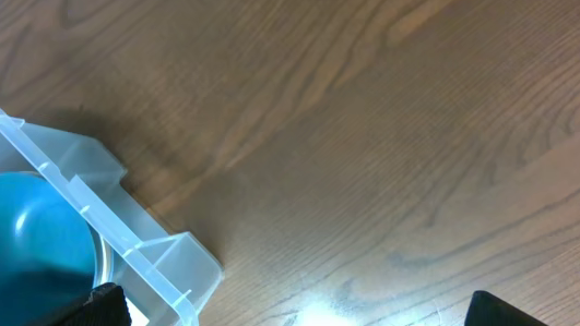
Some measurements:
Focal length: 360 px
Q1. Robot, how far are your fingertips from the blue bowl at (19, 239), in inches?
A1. 17.4 in

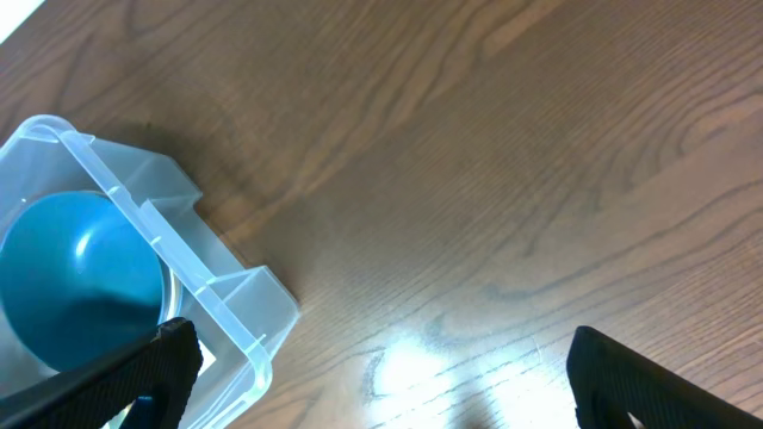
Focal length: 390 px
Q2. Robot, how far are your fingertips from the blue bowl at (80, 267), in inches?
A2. 17.4 in

